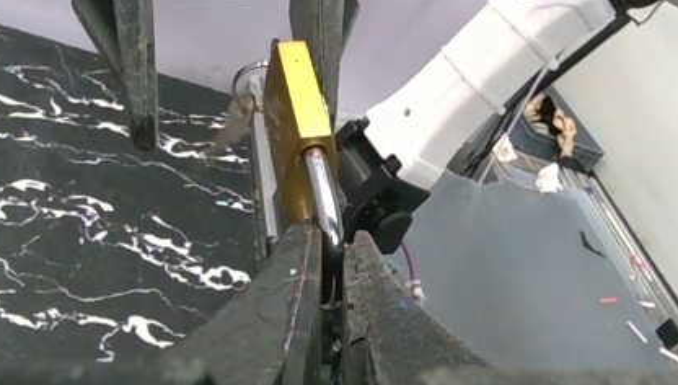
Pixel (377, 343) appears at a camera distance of 8.6 cm.
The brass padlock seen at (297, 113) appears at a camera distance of 15.0 cm.
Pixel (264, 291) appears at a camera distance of 10.6 cm.
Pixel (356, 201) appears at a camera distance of 52.9 cm.
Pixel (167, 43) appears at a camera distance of 76.0 cm.
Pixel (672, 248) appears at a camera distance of 267.6 cm.
